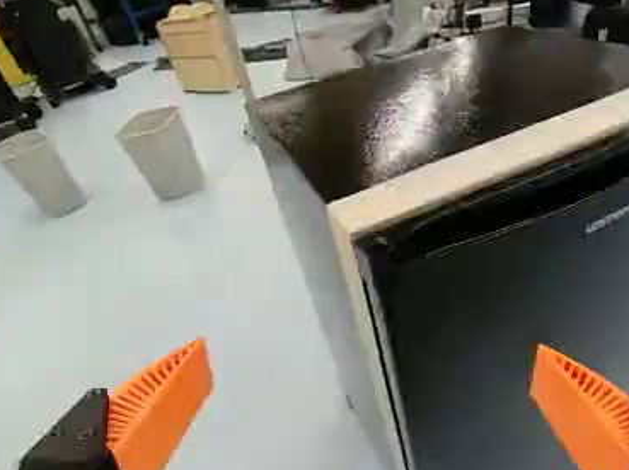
the spot at [150, 244] distance to camera: 194.9 cm
true distance the spot at [600, 191] to the fridge at [548, 332]: 16.8 cm
closer to viewer the fridge at [548, 332] vs the spot at [578, 358]: the fridge at [548, 332]
the spot at [222, 247] vs the spot at [333, 123] nearer: the spot at [333, 123]
the spot at [600, 191] camera distance: 31.3 cm
